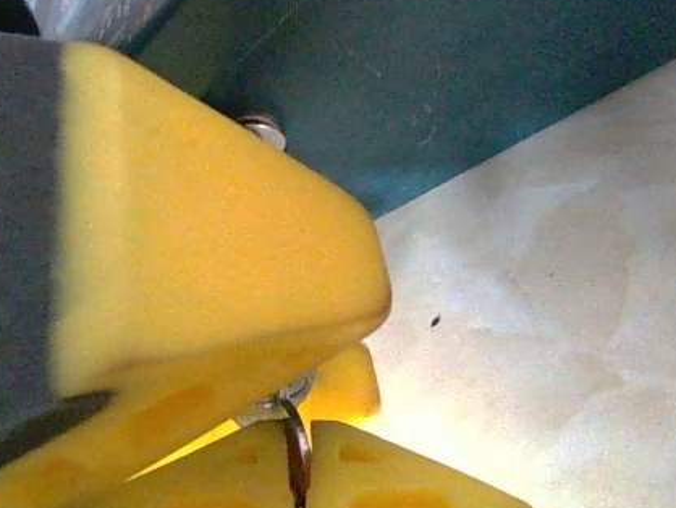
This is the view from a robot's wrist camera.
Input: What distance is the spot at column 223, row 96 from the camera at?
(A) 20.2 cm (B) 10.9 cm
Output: B
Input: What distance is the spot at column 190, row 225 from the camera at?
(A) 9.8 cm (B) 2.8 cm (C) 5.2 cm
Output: C
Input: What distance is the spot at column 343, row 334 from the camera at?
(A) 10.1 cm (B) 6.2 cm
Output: B
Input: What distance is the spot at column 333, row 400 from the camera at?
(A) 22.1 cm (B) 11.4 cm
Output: B
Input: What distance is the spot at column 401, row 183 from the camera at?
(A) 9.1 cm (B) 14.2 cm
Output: B
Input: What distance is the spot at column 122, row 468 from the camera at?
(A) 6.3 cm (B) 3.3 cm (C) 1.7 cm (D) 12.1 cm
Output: A
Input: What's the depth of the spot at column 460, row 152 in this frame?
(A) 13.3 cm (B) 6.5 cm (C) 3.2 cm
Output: A
